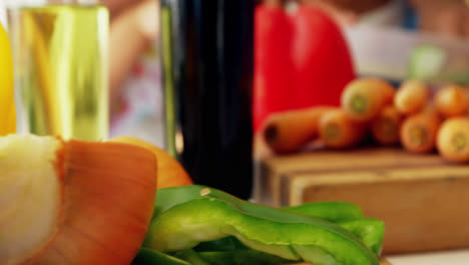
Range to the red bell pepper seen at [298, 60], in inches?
approx. 24.6 inches
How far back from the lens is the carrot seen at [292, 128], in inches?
approx. 19.6 inches
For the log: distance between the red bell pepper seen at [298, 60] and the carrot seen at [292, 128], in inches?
approx. 5.5 inches
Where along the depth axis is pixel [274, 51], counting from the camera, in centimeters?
approx. 63.4 centimeters
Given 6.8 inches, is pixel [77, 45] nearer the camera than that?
no
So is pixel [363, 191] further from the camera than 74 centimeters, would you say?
no
